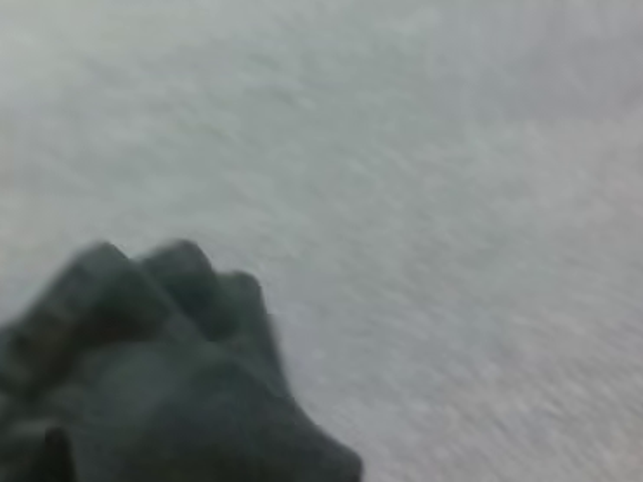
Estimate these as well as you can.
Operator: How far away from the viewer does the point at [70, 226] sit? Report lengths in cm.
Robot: about 52.8cm
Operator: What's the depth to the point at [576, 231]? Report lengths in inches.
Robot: about 19.9in
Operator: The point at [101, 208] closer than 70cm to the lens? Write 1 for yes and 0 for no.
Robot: 1
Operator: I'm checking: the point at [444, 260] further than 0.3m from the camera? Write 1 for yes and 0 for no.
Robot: 1
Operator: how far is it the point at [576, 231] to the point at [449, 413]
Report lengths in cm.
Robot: about 11.3cm
